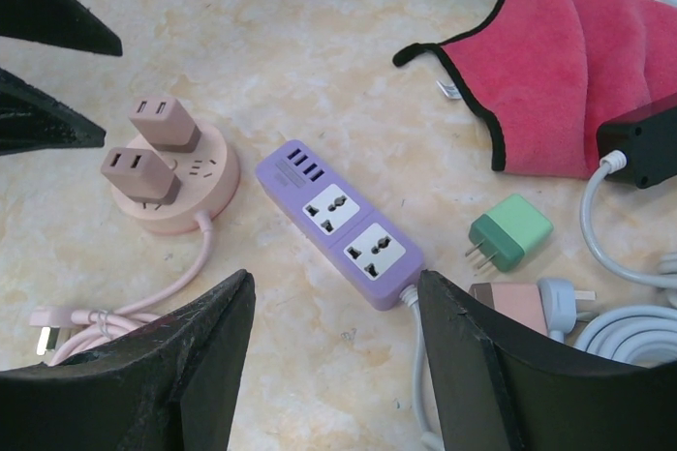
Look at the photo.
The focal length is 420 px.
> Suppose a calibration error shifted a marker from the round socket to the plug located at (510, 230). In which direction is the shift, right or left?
right
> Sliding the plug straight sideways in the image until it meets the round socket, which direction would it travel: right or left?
left
